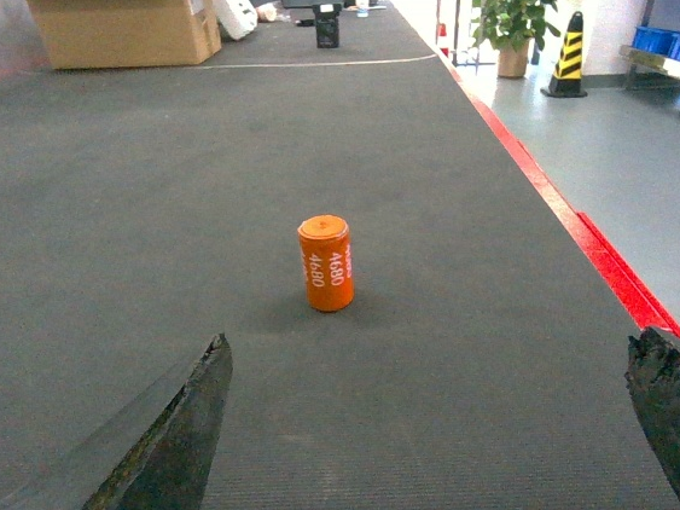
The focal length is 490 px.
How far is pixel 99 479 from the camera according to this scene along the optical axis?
0.064m

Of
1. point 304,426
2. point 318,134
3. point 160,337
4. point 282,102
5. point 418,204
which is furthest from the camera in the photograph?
point 282,102

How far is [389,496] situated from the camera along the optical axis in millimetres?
294

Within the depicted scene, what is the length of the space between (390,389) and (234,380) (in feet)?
0.401

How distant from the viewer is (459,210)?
0.609m

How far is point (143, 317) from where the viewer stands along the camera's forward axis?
1.496 ft

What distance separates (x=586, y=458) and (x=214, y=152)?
72.0 cm

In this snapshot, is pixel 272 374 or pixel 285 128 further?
pixel 285 128

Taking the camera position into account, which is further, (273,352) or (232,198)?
(232,198)

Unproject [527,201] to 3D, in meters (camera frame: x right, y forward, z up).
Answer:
(0.245, 0.623, 0.070)

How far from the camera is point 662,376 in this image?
8.6cm

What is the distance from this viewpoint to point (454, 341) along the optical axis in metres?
0.401

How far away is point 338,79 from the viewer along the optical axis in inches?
49.71

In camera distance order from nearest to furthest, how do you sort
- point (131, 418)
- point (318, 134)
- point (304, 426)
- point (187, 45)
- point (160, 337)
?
1. point (131, 418)
2. point (304, 426)
3. point (160, 337)
4. point (318, 134)
5. point (187, 45)

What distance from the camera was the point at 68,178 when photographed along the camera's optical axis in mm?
773

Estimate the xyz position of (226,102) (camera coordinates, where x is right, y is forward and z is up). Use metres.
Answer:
(-0.258, 1.124, 0.348)

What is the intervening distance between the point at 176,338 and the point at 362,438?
193 mm

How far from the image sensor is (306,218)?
2.007 ft

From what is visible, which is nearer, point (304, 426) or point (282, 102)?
point (304, 426)

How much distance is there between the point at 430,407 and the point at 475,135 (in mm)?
620

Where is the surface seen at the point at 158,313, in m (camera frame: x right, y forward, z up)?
(-0.169, 0.458, -0.055)

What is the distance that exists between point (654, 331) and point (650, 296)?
15.46 inches

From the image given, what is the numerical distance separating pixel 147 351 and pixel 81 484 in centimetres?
37.9
